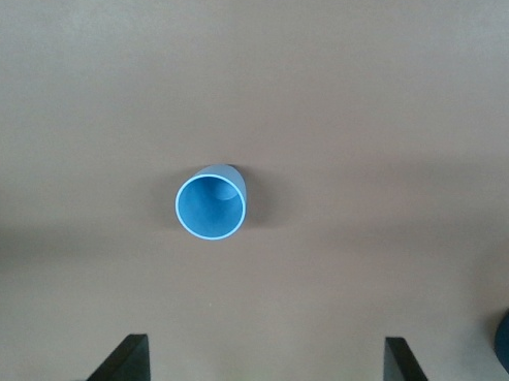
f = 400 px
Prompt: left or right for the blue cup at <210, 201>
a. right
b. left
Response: b.

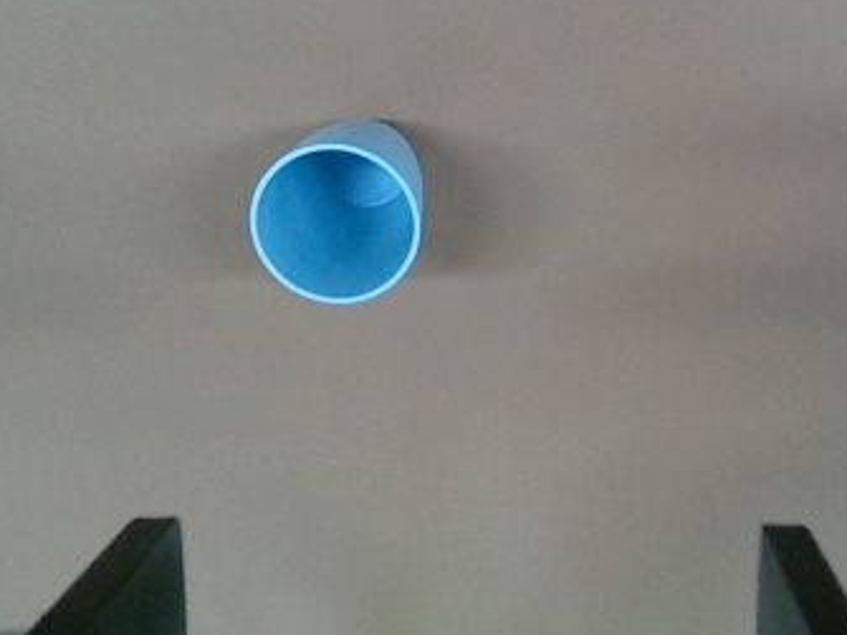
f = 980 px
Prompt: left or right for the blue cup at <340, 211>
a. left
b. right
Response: a.

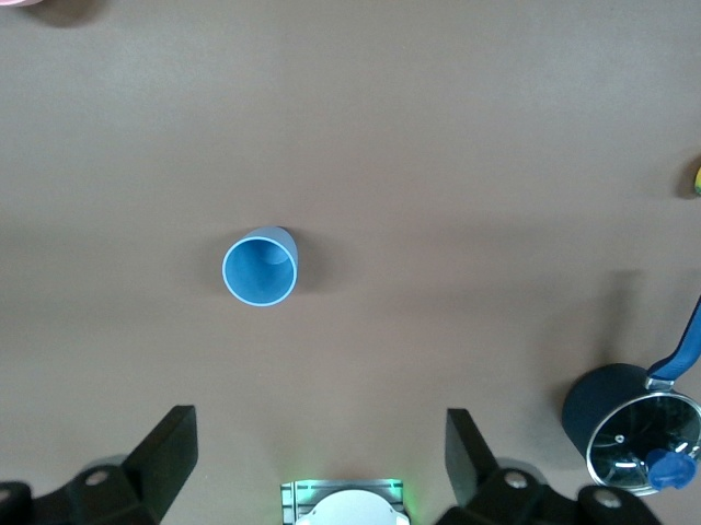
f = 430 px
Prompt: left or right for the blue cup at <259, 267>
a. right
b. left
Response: b.

